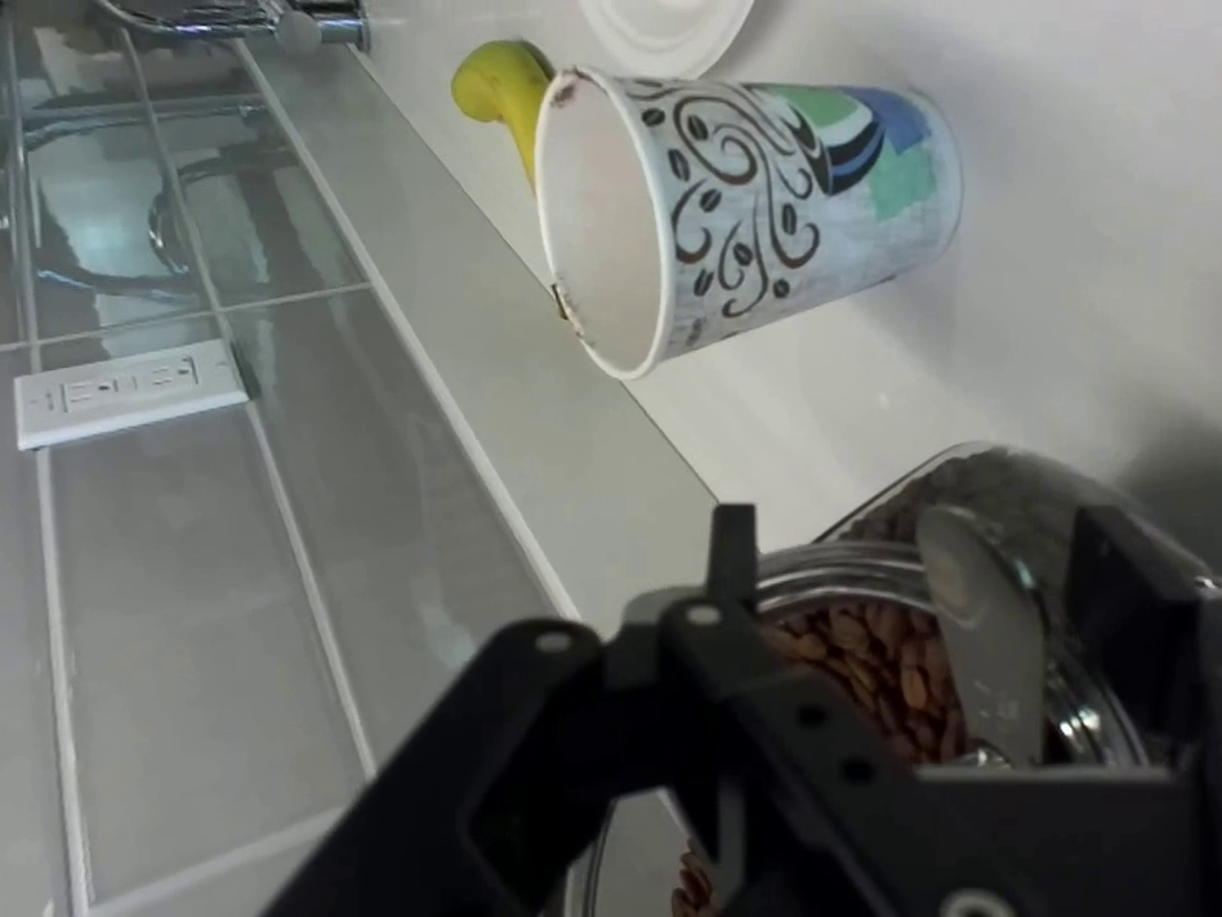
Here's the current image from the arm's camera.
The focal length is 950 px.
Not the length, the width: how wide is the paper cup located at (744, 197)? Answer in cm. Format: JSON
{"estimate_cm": 6.7}

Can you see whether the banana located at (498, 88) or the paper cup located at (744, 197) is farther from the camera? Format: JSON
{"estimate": "banana"}

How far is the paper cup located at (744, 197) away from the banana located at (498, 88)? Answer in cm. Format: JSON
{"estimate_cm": 36.4}

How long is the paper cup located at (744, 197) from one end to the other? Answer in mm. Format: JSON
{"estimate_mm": 129}

